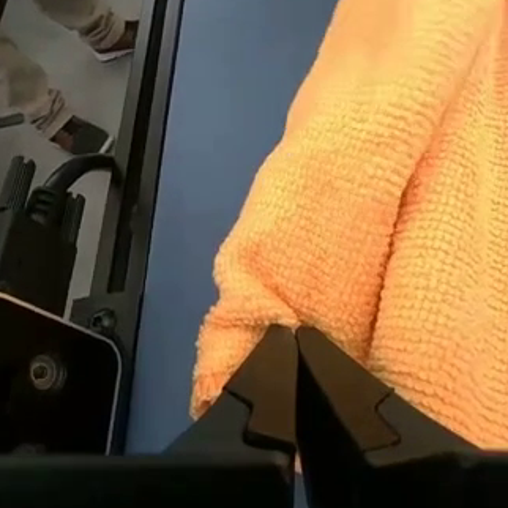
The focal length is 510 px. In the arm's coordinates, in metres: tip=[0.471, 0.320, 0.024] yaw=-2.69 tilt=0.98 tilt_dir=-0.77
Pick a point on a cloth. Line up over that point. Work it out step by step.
Cloth: pixel (313, 276)
Where the gripper would land: (312, 369)
Gap right in the image ≈ 0.008 m
Gap up in the image ≈ 0.013 m
Image right, in the arm's axes = (cos(yaw), sin(yaw)) = (cos(-2.69), sin(-2.69)) = (-0.900, -0.436)
Image up, in the arm's axes = (-sin(yaw), cos(yaw)) = (0.436, -0.900)
Move = gap right × image right + gap up × image up = 0.008 × (-0.900, -0.436) + 0.013 × (0.436, -0.900) = (-0.002, -0.015) m
New position = tip + move = (0.471, 0.320) + (-0.002, -0.015) = (0.469, 0.305) m
Length of the move = √((-0.002)² + (-0.015)²) = 0.015 m
Lined up to begin with (within 0.02 m)? 0.015 < 0.02, so yes
